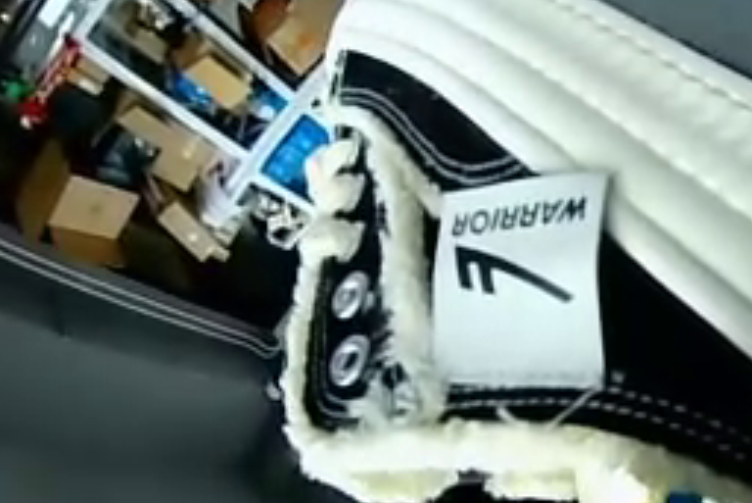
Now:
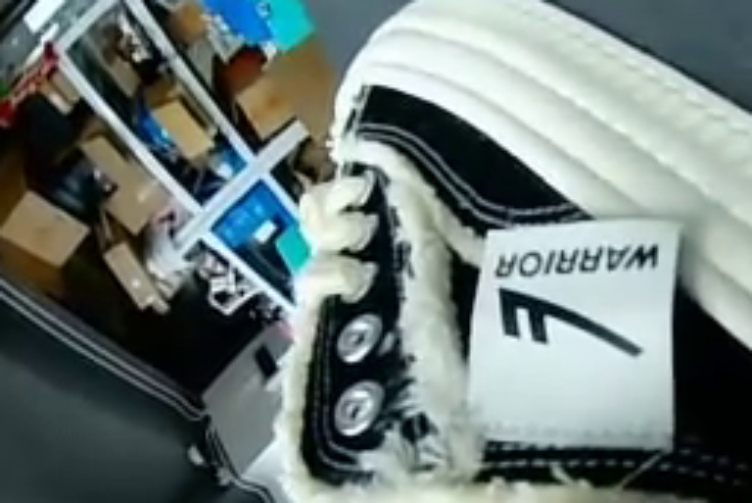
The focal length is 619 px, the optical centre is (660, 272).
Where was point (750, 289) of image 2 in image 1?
[669, 230]
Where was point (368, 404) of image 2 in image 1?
[358, 356]
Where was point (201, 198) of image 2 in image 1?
[246, 143]
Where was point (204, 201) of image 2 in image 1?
[249, 145]
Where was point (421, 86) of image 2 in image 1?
[385, 50]
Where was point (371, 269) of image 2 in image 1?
[359, 228]
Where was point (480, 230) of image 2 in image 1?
[442, 187]
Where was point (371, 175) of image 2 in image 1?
[356, 136]
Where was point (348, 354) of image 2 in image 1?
[341, 311]
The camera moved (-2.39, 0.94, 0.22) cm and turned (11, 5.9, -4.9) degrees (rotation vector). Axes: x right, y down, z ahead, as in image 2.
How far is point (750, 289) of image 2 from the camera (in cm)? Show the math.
Match in image 1: (669, 230)
Lens distortion: small
With the camera's turn undone = (669, 230) rotated by (-11, -5.9, 4.9) degrees = (603, 348)
Shift in x = 603 − 750 = -147 px
Pixels from centre = 603 − 660 = -57 px
Depth = (focal length × move right − pixels from centre × move ahead) / shift = (619 × (-2.39) − (-57) × 0.22) / (-147) = (-1479.41 − (-12.54)) / (-147) = -1466.87 / (-147) = 10.0 cm
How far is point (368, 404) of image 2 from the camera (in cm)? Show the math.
Match in image 1: (358, 356)
Lens distortion: too large to triangulate
Depth by eye ≈ 10.7 cm
